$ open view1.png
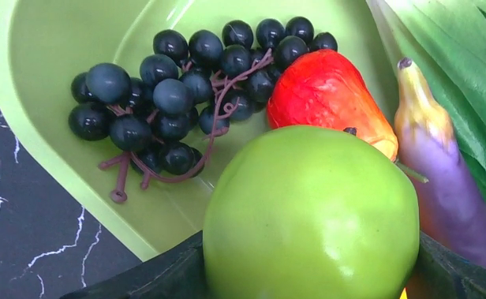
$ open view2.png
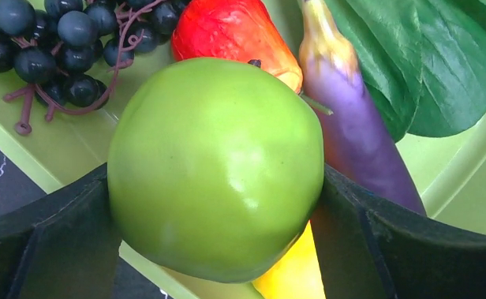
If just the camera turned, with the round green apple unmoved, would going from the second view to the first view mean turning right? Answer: no
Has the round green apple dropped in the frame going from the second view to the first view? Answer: yes
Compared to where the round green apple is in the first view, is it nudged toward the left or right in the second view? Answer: left
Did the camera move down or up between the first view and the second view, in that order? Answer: down
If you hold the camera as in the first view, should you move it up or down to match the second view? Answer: down
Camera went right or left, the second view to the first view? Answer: left
